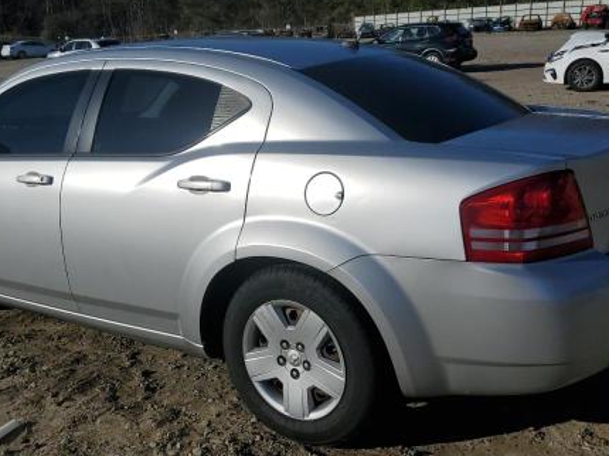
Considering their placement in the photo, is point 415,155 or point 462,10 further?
point 462,10

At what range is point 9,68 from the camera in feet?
146

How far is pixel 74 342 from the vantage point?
13.7ft

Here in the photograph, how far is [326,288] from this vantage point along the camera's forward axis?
2.85 m

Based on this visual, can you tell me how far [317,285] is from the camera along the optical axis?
9.39 ft

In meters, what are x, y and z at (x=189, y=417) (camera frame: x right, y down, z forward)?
(-0.51, 0.83, 3.35)

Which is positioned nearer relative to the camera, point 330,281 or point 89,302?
point 330,281

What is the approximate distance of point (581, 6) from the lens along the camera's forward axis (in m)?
68.7

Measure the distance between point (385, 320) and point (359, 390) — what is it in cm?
31

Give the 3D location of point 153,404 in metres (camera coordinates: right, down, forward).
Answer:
(-0.69, 0.81, 3.47)

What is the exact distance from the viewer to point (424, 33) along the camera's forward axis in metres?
24.1

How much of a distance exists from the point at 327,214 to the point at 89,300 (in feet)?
4.58

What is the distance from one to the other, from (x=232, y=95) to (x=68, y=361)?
1.70 metres

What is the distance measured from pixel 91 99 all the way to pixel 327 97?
126 cm

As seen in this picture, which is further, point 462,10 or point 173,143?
point 462,10

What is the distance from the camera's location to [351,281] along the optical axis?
2762 millimetres

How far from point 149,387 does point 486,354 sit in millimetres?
1706

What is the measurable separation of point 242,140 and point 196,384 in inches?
50.1

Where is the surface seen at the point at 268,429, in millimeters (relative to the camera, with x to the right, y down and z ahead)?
(-154, 856, 3238)

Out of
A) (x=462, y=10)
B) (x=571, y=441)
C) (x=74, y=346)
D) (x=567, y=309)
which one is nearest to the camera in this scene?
(x=567, y=309)

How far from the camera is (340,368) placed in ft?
9.56

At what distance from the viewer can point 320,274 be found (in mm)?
2877

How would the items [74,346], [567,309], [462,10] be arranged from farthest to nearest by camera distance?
[462,10]
[74,346]
[567,309]
